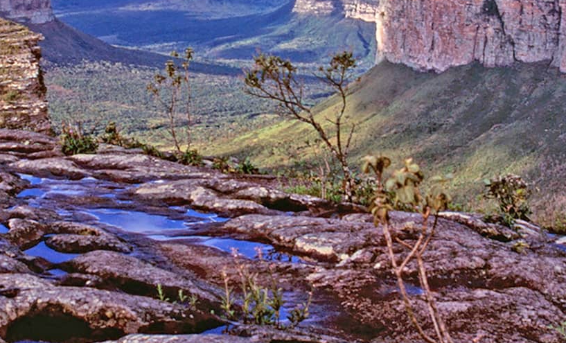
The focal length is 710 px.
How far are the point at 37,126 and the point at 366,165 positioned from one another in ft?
111

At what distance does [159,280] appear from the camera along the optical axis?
36.4 feet

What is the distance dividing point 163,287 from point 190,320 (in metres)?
1.33

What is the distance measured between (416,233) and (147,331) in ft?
22.9

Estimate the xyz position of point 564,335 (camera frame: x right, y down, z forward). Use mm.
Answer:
(3892, 2239, 10255)

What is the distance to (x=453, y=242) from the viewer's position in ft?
46.3

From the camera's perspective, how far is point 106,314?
946 cm

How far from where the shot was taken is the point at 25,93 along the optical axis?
4038 centimetres

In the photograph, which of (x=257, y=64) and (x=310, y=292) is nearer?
(x=310, y=292)

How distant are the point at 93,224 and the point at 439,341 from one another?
883 cm

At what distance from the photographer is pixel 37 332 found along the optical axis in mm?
9163

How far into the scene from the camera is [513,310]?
36.4ft

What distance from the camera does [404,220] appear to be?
51.2ft

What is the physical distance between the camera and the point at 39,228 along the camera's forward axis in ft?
44.8

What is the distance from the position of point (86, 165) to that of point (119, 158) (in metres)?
1.17

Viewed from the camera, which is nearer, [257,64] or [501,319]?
[501,319]

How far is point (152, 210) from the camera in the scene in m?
17.4

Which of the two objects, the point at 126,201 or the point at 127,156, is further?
the point at 127,156

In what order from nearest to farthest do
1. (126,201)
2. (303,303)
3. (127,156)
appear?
(303,303) < (126,201) < (127,156)

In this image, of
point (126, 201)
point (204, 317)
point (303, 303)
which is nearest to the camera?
point (204, 317)

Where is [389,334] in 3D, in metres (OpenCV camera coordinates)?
(1.50, 2.27, 10.45)

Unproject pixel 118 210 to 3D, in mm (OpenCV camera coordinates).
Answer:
(-3971, 919, 17290)

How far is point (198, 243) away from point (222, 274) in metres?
2.29
